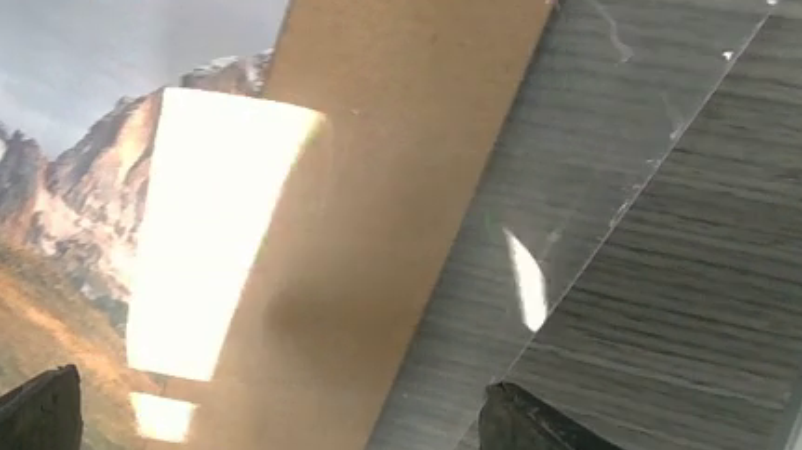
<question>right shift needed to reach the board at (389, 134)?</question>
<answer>yes</answer>
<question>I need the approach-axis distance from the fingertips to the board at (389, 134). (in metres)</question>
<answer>0.046 metres</answer>
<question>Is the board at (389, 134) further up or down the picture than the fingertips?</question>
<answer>up</answer>
